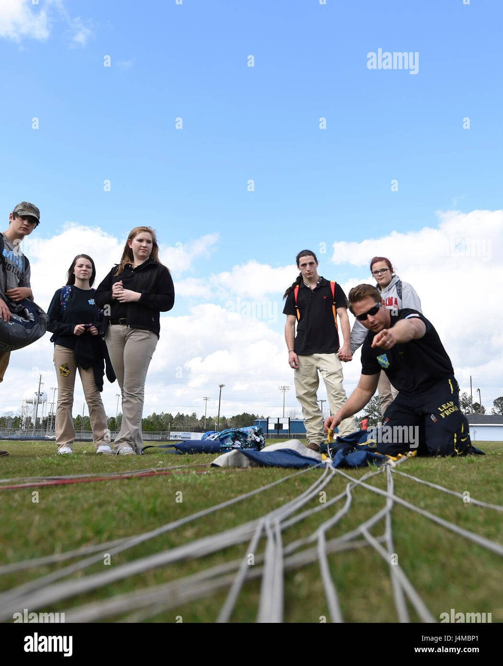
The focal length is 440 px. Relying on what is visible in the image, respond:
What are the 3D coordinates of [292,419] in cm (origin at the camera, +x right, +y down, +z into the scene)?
(454, 963, 4884)

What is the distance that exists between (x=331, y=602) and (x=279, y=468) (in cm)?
208

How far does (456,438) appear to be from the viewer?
3688mm

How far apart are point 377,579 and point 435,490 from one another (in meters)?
1.19

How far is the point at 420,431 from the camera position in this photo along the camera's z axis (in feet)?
12.7

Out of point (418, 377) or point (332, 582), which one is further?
point (418, 377)

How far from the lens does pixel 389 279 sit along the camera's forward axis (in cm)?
500

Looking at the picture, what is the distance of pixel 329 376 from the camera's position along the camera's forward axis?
4.82m

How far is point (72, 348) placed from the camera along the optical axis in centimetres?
488

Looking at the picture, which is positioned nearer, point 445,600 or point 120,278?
point 445,600

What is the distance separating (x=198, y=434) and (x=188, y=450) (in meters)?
38.6

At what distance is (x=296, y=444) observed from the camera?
342 centimetres

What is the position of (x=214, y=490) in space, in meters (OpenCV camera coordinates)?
(-0.16, 0.68, 1.90)

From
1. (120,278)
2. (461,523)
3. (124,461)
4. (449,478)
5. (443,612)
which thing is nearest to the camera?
(443,612)

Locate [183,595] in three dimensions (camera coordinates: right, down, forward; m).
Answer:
(-0.12, 0.47, 0.79)

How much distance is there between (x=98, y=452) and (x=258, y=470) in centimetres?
261

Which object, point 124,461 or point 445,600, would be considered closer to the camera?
point 445,600

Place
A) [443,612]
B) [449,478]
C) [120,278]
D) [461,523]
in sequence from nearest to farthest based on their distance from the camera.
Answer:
[443,612] < [461,523] < [449,478] < [120,278]

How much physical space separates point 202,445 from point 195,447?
100mm

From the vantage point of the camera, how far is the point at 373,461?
3084 mm

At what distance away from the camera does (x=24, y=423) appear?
6938cm

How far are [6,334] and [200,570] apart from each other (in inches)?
136

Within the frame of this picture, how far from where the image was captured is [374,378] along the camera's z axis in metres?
3.82
